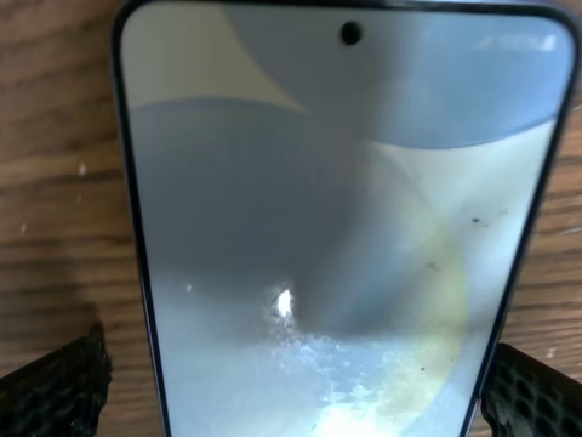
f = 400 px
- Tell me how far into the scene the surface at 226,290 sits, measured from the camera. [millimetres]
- 83 millimetres.
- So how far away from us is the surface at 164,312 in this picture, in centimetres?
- About 8.6 centimetres from the camera.
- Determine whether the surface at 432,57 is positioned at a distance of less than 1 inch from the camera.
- No
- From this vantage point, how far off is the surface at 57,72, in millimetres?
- About 72 millimetres.
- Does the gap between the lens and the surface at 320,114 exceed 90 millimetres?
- No
